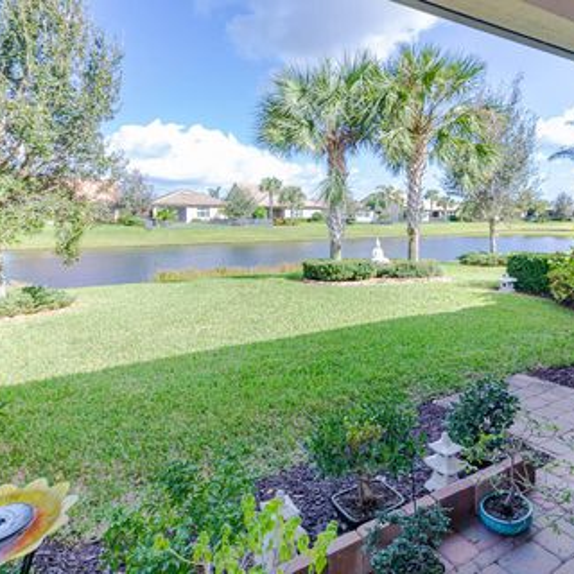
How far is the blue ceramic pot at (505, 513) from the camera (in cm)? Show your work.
Edge pixels: (477, 513), (533, 513)
Actual size: about 24.2 cm
Size in the image = 533 - 477 = 56 px
Focal length: about 430 px
Distance from the camera = focal length * actual size / size in the image = 430 * 24.2 / 56 = 185.8 cm
